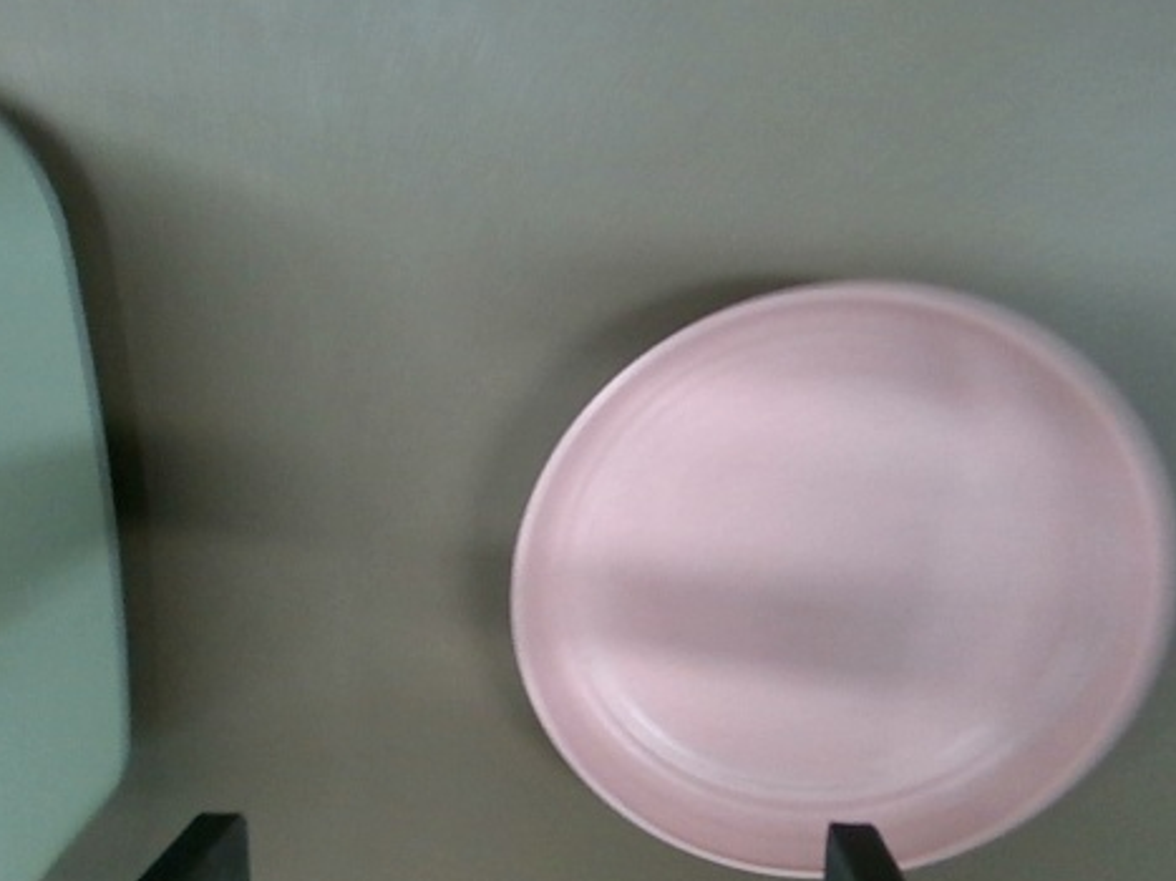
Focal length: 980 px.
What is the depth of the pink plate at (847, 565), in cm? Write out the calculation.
Physical size ≈ 20.5 cm
Edge pixels: (511, 610), (1173, 545)
Apparent size = √((1173 - 511)² + (610 - 545)²) = 665 px
Depth = focal length × physical size / apparent size = 980 × 20.5 / 665 = 30.2 cm
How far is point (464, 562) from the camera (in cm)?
32.5
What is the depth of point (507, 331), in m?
0.299
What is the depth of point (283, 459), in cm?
31.5
